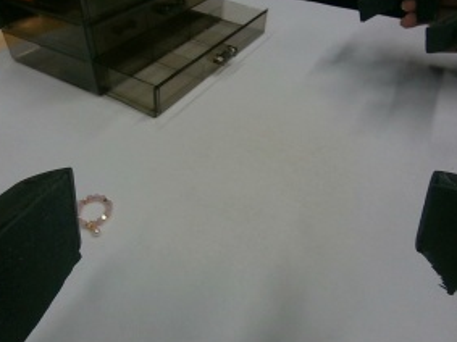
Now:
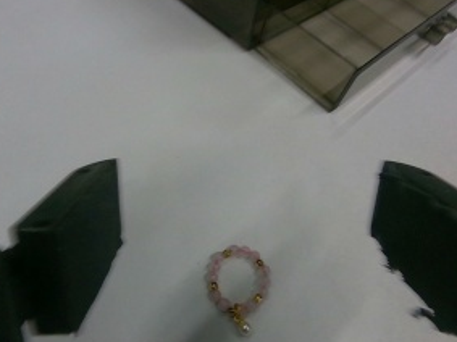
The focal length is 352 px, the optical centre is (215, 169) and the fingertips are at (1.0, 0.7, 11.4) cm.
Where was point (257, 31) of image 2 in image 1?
[103, 83]
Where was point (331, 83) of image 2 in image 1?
[150, 100]
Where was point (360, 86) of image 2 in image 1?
[175, 98]
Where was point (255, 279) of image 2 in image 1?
[103, 209]
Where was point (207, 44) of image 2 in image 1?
[73, 98]
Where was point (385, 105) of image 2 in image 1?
[193, 106]
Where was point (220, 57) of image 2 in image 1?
[82, 103]
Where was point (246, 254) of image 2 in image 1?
[97, 198]
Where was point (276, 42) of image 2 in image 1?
[120, 87]
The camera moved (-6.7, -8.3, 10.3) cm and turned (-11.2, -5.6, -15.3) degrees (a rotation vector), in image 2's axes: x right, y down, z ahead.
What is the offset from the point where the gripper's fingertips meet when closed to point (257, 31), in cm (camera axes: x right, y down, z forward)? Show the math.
Same point in image 1: (103, 83)
Lens distortion: small
With the camera's turn undone = (103, 83) rotated by (11.2, 5.6, 15.3) degrees = (170, -15)
Parallax in x = 170 - 257 = -87 px
Pixels from centre = 170 - 215 = -45 px
Depth = (focal length * move right - pixels from centre * move ahead) / parallax = (352 * (-6.7) - (-45) * 10.3) / (-87) = (-2358.4 - (-463.5)) / (-87) = -1894.9 / (-87) = 21.8 cm
Right of the camera = (x - centre x) * depth / focal length = (257 - 215) * 21.8 / 352 = 2.6 cm
Down from the camera = (y - centre y) * depth / focal length = (31 - 169) * 21.8 / 352 = -8.5 cm
Offset = (right, down, depth) - fingertips = (2.6, -8.5, 21.8) - (1.0, 0.7, 11.4) = (1.6, -9.2, 10.4) cm
Between the fingers? no
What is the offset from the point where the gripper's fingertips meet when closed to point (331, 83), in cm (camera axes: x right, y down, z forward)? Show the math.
Same point in image 1: (150, 100)
Lens distortion: small
With the camera's turn undone = (150, 100) rotated by (11.2, 5.6, 15.3) degrees = (213, 15)
Parallax in x = 213 - 331 = -118 px
Pixels from centre = 213 - 215 = -2 px
Depth = (focal length * move right - pixels from centre * move ahead) / parallax = (352 * (-6.7) - (-2) * 10.3) / (-118) = (-2358.4 - (-20.6)) / (-118) = -2337.8 / (-118) = 19.8 cm
Right of the camera = (x - centre x) * depth / focal length = (331 - 215) * 19.8 / 352 = 6.5 cm
Down from the camera = (y - centre y) * depth / focal length = (83 - 169) * 19.8 / 352 = -4.8 cm
Offset = (right, down, depth) - fingertips = (6.5, -4.8, 19.8) - (1.0, 0.7, 11.4) = (5.5, -5.5, 8.4) cm
Between the fingers? no
